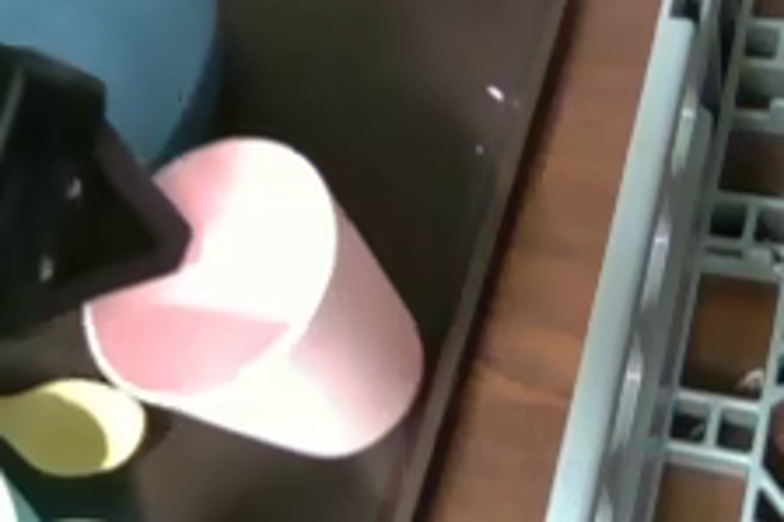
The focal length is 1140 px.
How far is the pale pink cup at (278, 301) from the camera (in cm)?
32.2
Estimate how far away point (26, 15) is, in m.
0.331
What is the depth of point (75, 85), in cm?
23.9
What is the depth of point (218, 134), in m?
0.429
